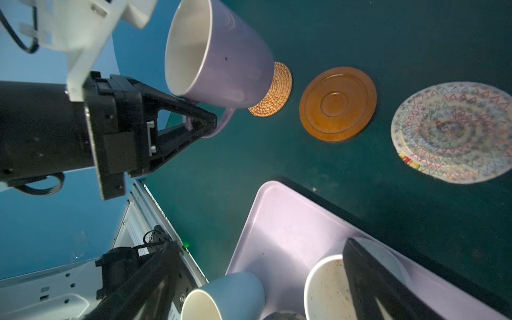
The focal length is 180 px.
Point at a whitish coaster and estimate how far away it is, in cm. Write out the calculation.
Position in the image: (454, 132)
Edge pixels: (451, 82), (451, 183)
Size in the image = 183 - 82 = 101 px
True size ≈ 10.7 cm
Distance from the camera = focal length * true size / size in the image = 180 * 10.7 / 101 = 19.1 cm
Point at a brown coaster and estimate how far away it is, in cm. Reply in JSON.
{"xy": [338, 104], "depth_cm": 27.3}
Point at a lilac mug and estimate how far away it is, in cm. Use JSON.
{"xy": [221, 63], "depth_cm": 14.7}
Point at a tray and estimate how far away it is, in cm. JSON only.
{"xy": [276, 221], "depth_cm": 29.8}
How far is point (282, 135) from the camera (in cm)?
32.5
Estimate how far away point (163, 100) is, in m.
0.14
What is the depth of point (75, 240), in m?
0.55
